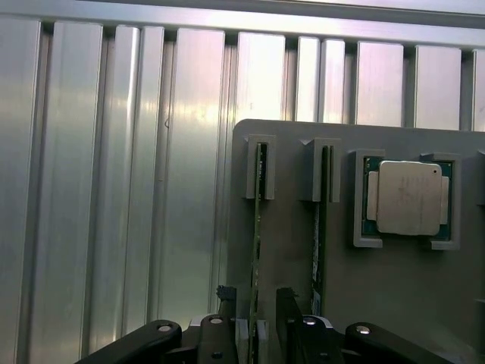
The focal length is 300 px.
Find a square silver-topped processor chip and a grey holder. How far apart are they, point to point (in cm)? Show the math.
Square silver-topped processor chip: at (409, 198), depth ≈ 17.3 cm
Grey holder: at (288, 251), depth ≈ 18.2 cm
Difference across the image ≈ 7.7 cm
Depth difference = 18.2 - 17.3 = 0.9 cm
Distance = sqrt(difference across the image^2 + depth difference^2) = sqrt(7.7^2 + 0.9^2) = 7.8 cm
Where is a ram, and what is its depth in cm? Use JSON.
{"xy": [258, 220], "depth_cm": 16.4}
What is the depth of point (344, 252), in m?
0.183
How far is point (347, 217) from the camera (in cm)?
18.4
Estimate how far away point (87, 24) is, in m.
0.191
